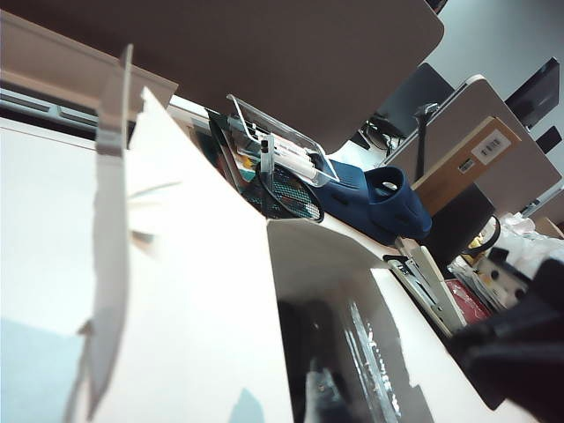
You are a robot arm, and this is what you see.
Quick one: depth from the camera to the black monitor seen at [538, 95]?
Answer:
It's roughly 1425 mm from the lens.
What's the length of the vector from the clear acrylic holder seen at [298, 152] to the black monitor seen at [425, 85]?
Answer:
Straight line: 889 mm.
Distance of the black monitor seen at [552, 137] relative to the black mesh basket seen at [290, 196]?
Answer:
Around 1329 mm, point to point.
